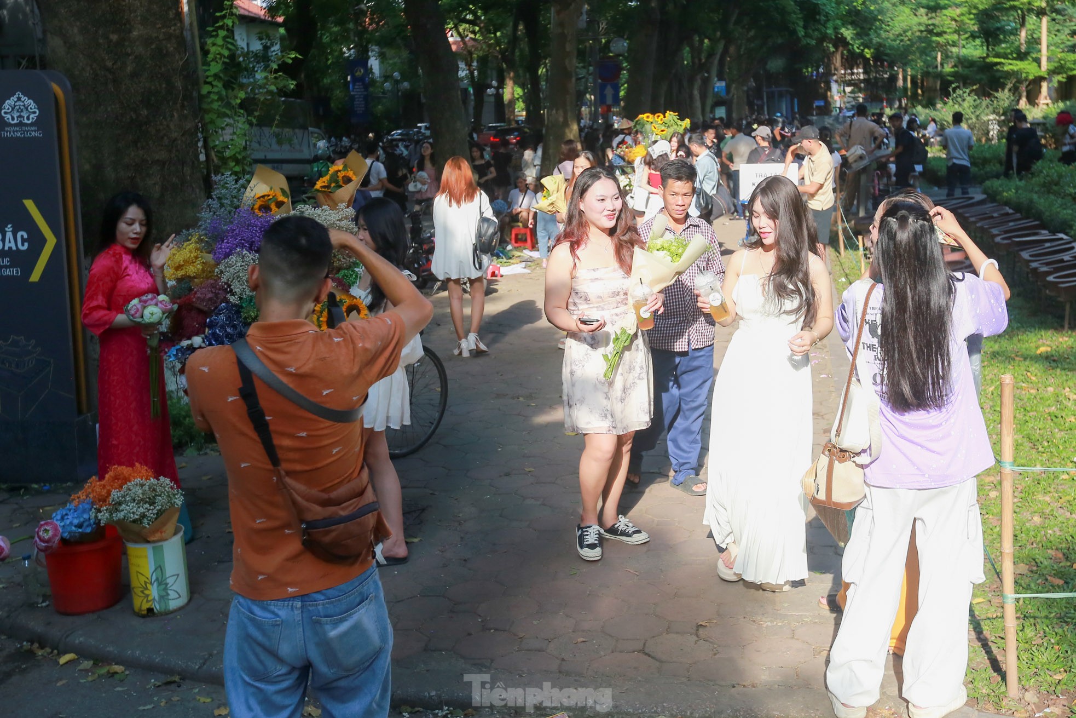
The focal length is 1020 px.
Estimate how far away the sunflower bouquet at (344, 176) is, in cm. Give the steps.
Opposite edges: (355, 150), (330, 208)
Actual size ≈ 33.6 cm
Size in the image = sqrt((355 - 330)^2 + (208 - 150)^2) = 63 px
Depth = focal length * actual size / size in the image = 1020 * 33.6 / 63 = 544.0 cm
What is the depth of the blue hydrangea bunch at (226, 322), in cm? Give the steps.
Opposite edges: (206, 326), (248, 326)
Actual size ≈ 19.0 cm
Size in the image = 248 - 206 = 42 px
Depth = focal length * actual size / size in the image = 1020 * 19.0 / 42 = 461.4 cm
